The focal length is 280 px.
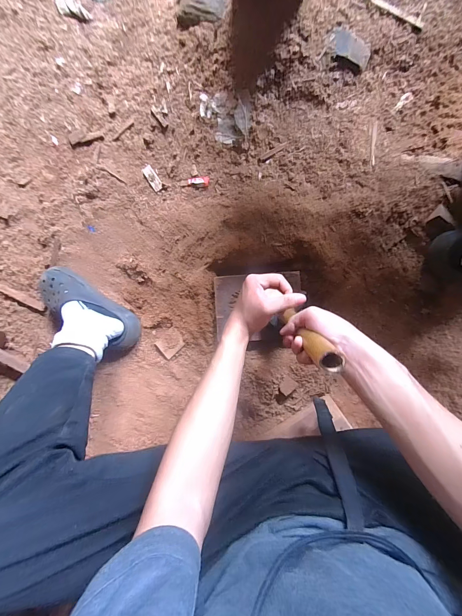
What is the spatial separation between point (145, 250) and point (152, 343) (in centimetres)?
21.5

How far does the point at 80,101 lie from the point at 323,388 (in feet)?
2.87

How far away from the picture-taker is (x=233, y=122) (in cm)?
61.0

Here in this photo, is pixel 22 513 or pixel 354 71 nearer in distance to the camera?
pixel 22 513

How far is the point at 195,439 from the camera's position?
31.1cm

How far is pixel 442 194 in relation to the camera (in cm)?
54.4

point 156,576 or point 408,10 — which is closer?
point 156,576

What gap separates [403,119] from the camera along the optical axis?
580 mm

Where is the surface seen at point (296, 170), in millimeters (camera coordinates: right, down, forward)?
(138, -292, 601)

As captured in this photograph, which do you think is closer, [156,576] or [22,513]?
[156,576]

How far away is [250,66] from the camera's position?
0.58 m

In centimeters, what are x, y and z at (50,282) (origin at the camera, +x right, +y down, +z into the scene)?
(-40.2, -5.7, 63.1)

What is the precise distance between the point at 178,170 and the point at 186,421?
21.44 inches

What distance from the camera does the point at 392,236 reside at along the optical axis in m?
0.57

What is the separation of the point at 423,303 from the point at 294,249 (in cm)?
28.5

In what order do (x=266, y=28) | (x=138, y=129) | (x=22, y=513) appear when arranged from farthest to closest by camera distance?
1. (x=138, y=129)
2. (x=266, y=28)
3. (x=22, y=513)

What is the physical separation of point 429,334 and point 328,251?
0.27m

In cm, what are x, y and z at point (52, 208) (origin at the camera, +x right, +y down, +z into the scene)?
(-43.3, -24.0, 68.9)

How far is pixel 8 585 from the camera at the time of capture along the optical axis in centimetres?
26.4

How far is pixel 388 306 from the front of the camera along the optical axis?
58.1cm

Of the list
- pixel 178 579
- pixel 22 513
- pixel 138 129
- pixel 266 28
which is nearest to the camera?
pixel 178 579

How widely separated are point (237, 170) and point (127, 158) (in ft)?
0.88

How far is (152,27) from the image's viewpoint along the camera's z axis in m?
0.65
